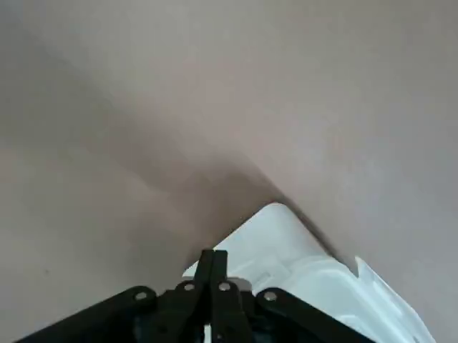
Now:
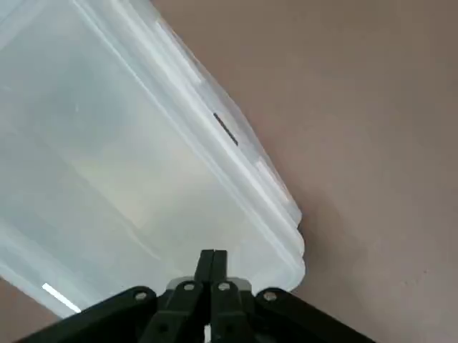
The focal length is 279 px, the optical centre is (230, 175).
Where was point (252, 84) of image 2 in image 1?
[375, 231]
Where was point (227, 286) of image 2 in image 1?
on the gripper
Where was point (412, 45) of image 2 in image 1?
out of view
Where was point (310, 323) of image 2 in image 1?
on the gripper
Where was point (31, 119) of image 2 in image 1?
hidden
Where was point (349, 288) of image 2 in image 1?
out of view
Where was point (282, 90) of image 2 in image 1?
[401, 232]
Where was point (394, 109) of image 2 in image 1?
out of view
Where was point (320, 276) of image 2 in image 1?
out of view
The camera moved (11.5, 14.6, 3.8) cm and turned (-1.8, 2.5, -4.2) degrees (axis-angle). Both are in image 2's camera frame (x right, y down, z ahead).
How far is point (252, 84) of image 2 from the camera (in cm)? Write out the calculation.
Same point in image 1: (375, 231)
Lens distortion: small
Without the rotation = (375, 231) rotated by (1.8, -2.5, 4.2) degrees = (355, 231)
Disparity in y = 231 - 84 = 147 px
Pixels from centre = 231 - 175 = 56 px
Depth = (focal length * move down - pixels from centre * move ahead) / disparity = (279 * 14.6 - 56 * 3.8) / 147 = (4073.4 - 212.8) / 147 = 3860.6 / 147 = 26.3 cm
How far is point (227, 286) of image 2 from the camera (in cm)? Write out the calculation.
Same point in image 1: it moves with the camera, so can't triangulate
Depth ≈ 10.7 cm
